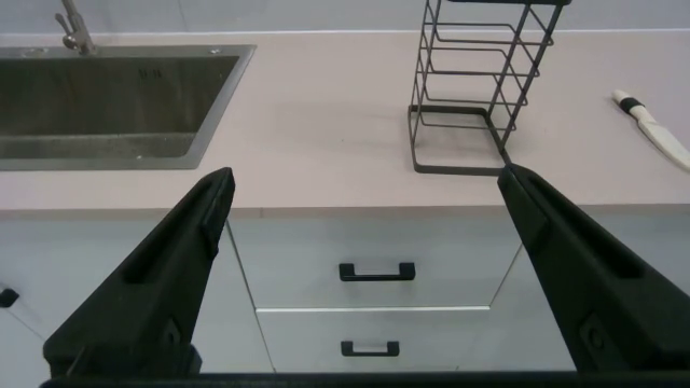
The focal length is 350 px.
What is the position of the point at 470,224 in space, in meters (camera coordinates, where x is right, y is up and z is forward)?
(0.148, -0.029, 0.413)

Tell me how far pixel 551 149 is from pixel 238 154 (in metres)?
0.409

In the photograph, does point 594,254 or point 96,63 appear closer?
point 594,254

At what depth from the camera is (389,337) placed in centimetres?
60.7

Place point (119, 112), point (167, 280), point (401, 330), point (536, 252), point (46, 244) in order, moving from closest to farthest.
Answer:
1. point (167, 280)
2. point (536, 252)
3. point (46, 244)
4. point (401, 330)
5. point (119, 112)

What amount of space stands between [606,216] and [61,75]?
0.968 meters

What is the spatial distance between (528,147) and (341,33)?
522 millimetres

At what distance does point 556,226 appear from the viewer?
0.317 ft

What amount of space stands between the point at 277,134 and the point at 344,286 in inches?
9.12

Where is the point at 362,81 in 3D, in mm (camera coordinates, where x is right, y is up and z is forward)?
(32, 208, 618)

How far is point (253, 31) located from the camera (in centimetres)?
81.2

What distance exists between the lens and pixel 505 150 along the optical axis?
0.452 m

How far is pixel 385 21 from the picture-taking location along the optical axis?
0.803 meters

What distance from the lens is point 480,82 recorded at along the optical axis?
617 millimetres

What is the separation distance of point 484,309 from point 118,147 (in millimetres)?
786

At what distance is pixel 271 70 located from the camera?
65.0 cm

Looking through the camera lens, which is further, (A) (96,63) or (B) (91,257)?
(A) (96,63)

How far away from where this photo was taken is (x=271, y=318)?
555 mm

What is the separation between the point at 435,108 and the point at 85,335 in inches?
20.78

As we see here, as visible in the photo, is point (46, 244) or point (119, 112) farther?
point (119, 112)

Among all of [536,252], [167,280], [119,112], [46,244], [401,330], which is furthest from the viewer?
[119,112]

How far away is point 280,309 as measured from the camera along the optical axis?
53.8cm

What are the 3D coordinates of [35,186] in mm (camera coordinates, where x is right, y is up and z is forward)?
(-358, 15, 404)
